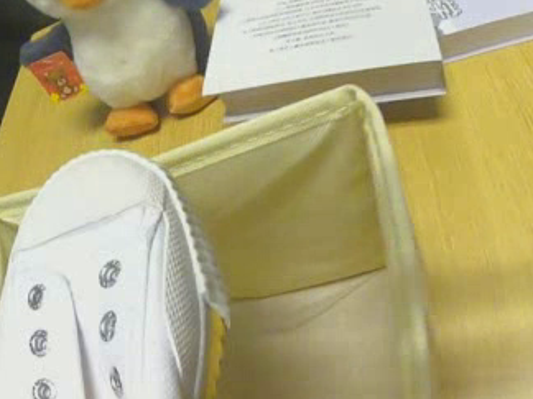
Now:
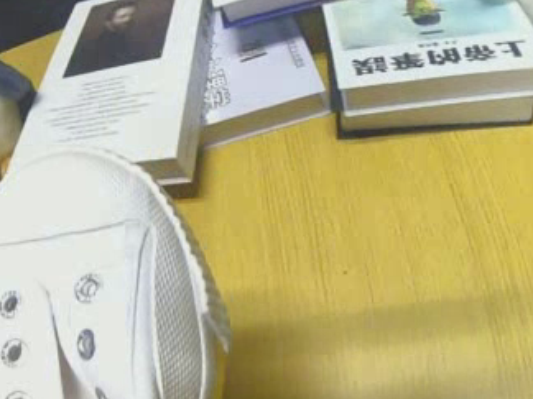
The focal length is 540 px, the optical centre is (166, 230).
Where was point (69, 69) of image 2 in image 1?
out of view
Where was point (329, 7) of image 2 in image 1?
out of view
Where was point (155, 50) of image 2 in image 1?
out of view
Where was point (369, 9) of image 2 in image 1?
out of view
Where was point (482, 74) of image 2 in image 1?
out of view
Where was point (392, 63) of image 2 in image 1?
out of view
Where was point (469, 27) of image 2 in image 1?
out of view
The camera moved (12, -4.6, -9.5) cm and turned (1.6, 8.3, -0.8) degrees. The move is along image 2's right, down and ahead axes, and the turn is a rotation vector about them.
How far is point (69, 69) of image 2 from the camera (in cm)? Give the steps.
Match in image 1: out of view, so can't triangulate
Depth ≈ 51.8 cm
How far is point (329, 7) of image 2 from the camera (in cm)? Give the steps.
Match in image 1: out of view, so can't triangulate
Depth ≈ 41.5 cm
